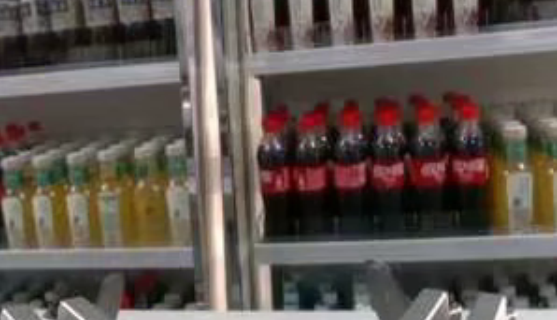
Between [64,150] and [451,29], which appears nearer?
[451,29]

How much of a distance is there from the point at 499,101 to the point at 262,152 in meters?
0.60

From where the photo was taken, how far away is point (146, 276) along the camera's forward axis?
1.40 m

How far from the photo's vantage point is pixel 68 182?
128.4 centimetres

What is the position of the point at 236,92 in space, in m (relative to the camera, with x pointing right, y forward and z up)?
(-0.080, 1.149, 0.125)

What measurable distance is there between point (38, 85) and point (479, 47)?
33.28 inches

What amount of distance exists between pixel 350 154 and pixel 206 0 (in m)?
0.38

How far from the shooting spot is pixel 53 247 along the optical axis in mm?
1250

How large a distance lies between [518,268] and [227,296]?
0.62m

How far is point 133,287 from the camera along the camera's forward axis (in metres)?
1.35

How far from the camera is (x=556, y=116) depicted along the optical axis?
3.961 feet

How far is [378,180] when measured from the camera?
1154mm

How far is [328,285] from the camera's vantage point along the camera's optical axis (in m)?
1.34

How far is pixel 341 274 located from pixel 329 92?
1.370ft

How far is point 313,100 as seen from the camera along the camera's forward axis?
146.0 centimetres

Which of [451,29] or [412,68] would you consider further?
[412,68]

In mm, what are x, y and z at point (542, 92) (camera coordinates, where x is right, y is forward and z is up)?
(589, 1429, 151)

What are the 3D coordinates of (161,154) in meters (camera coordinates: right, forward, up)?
(-0.239, 1.249, 0.012)

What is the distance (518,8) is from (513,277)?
0.54 metres

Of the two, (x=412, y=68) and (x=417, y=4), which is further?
(x=412, y=68)

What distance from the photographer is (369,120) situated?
1.48 m
